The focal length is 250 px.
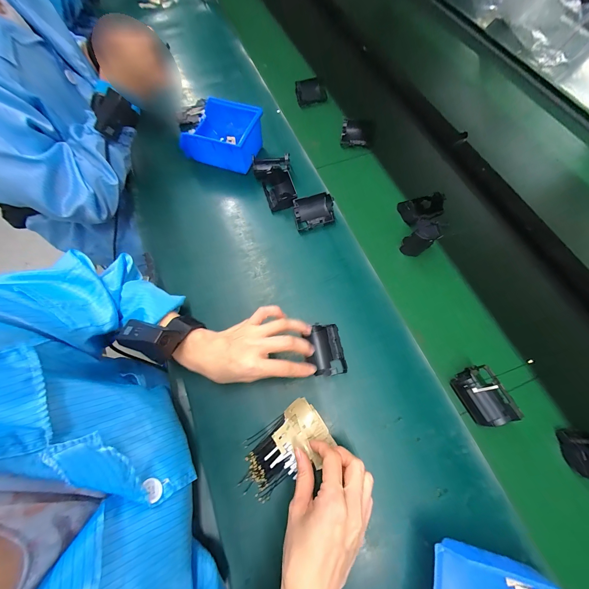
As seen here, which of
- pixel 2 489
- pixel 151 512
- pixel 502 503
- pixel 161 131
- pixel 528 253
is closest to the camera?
pixel 2 489

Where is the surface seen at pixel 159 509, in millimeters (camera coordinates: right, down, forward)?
(-120, 191, 222)

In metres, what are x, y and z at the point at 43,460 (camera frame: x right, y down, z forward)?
(-0.168, 0.111, 0.166)

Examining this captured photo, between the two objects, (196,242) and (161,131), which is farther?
(161,131)

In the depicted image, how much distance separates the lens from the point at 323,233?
447 millimetres

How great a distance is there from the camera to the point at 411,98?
52.3cm

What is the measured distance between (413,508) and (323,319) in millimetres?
260

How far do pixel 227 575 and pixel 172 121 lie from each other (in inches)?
31.34

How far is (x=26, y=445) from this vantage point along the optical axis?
0.535ft

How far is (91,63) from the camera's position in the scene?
501mm

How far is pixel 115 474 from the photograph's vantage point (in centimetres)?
19.4

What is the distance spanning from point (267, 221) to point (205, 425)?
1.135 ft

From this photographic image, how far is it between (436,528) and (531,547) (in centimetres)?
10.5

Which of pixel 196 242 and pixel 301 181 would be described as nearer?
pixel 196 242

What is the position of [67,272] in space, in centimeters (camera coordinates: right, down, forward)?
(-26.5, -2.6, 29.2)

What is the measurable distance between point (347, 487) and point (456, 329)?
28.2 centimetres

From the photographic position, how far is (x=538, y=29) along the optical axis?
0.70 m

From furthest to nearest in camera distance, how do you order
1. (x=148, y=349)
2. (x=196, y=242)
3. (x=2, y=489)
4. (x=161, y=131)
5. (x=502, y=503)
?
(x=161, y=131)
(x=196, y=242)
(x=502, y=503)
(x=148, y=349)
(x=2, y=489)

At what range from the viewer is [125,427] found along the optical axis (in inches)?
9.40

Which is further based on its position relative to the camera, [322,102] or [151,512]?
[322,102]

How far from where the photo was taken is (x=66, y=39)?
0.46 metres

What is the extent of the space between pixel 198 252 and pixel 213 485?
0.35 m

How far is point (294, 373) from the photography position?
29.4 cm
